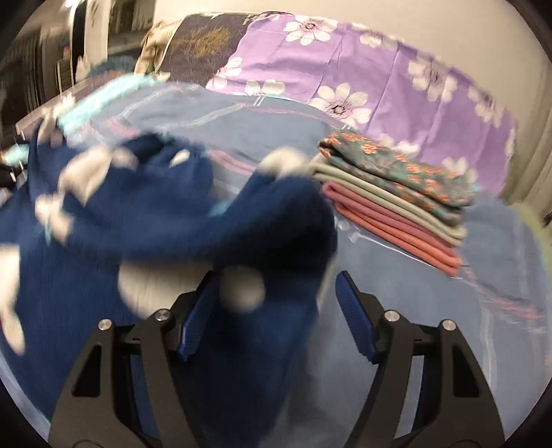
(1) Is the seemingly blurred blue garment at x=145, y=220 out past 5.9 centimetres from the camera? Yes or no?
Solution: Yes.
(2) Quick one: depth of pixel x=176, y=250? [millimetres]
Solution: 110 millimetres.
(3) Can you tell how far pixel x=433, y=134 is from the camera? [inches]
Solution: 25.1 inches.
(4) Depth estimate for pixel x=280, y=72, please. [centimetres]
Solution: 75.6 centimetres.
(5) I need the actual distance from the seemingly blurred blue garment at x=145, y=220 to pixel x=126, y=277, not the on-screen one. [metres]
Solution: 0.047 metres.
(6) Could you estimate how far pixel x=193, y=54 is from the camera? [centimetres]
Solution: 83.4 centimetres.
